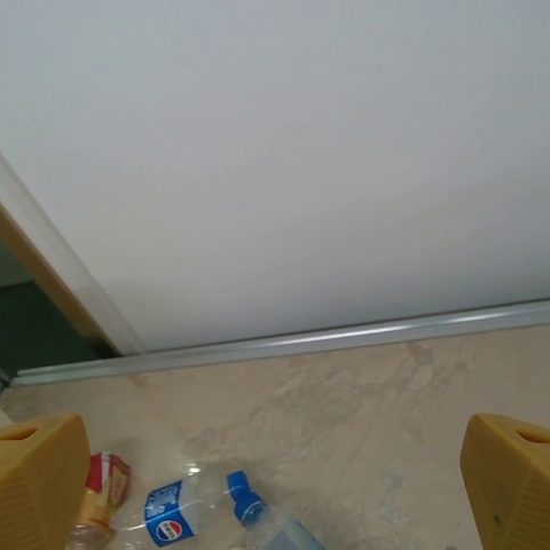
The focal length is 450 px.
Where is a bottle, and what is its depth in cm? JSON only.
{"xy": [183, 515], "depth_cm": 48.7}
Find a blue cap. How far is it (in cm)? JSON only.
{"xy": [249, 507], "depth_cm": 47.7}
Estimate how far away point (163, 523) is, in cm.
48.5
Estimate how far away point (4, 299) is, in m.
3.11
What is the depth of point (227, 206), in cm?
64.6
